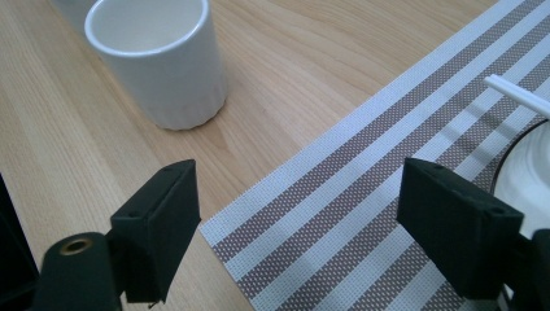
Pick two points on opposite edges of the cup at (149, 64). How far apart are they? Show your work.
True size ~ 6.1 cm
Edges: (108, 64), (222, 64)
Size in pixels = 222 - 108 = 114 px
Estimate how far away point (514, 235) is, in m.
0.063
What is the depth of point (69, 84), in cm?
21.5
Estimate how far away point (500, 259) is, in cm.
6.6
